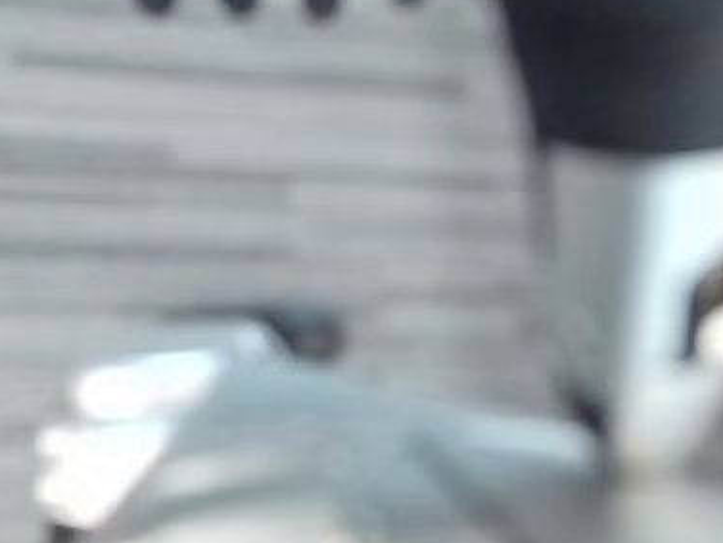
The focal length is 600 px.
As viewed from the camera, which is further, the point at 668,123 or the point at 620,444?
the point at 620,444

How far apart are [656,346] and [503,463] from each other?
4.4 cm

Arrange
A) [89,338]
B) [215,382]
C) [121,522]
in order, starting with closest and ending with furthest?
1. [121,522]
2. [215,382]
3. [89,338]

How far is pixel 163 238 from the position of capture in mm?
678

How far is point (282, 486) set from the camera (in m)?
0.14

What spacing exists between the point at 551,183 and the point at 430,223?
61.0cm

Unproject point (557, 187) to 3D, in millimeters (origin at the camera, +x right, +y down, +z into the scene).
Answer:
(35, -15, 112)

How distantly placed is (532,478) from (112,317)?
0.60 metres

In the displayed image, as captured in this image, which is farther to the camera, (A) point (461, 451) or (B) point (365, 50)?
(B) point (365, 50)

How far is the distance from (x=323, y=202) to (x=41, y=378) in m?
0.37

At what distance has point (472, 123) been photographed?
762mm

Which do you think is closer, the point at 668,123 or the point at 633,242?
the point at 668,123

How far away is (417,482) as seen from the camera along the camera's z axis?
0.14 meters

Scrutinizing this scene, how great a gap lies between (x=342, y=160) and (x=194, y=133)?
0.601ft

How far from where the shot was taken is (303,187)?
2.341 feet

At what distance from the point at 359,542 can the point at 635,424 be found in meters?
0.07

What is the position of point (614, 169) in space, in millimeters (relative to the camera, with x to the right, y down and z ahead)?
(35, -14, 87)

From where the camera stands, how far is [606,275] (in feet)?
0.41

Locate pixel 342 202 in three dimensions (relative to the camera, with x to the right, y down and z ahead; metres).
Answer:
(-0.024, -0.083, 0.714)

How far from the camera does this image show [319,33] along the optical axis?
77.0 centimetres

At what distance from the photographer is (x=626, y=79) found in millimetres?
76

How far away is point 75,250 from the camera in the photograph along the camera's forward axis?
662mm

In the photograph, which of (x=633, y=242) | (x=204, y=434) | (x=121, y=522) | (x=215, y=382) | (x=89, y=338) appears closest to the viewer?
(x=633, y=242)
